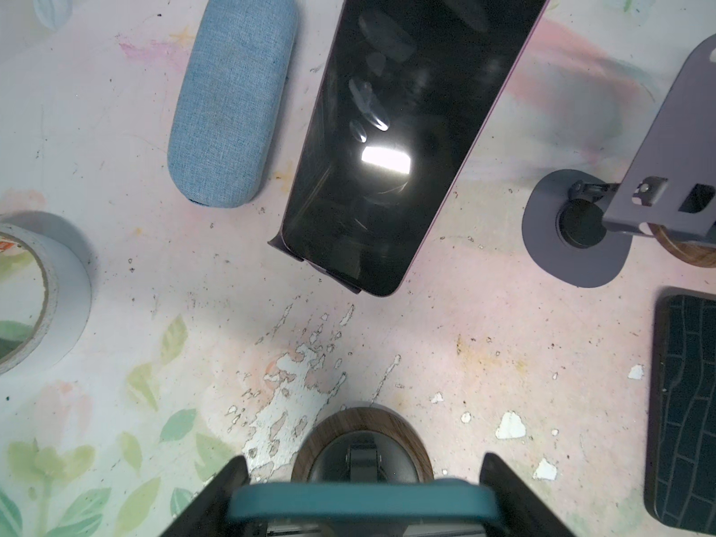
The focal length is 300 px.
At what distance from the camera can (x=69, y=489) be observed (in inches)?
7.39

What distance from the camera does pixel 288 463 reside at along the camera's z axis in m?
0.193

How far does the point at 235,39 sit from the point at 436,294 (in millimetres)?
213

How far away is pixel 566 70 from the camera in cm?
25.5

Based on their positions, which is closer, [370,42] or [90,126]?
[370,42]

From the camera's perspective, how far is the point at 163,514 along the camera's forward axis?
0.609 feet

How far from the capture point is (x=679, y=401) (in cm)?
19.8

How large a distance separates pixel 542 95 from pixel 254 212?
242mm

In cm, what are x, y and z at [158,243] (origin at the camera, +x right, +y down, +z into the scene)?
(-14.3, -1.6, 22.0)

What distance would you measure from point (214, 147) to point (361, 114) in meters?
0.114

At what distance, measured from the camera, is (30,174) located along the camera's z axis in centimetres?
22.8

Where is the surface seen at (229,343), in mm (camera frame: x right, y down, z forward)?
(-89, 49, 207)

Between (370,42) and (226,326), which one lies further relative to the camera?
(226,326)

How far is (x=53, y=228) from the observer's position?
221 mm

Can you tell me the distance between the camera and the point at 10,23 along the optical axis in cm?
25.1

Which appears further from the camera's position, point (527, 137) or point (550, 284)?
point (527, 137)

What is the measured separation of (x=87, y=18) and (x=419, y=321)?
1.104 ft
